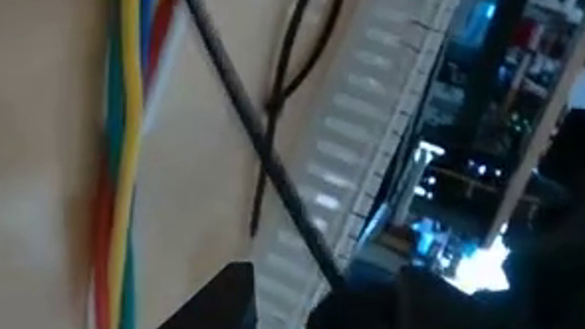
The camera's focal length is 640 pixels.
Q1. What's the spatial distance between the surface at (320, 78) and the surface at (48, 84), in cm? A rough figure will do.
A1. 22 centimetres

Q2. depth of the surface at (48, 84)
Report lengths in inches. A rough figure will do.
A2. 6 inches

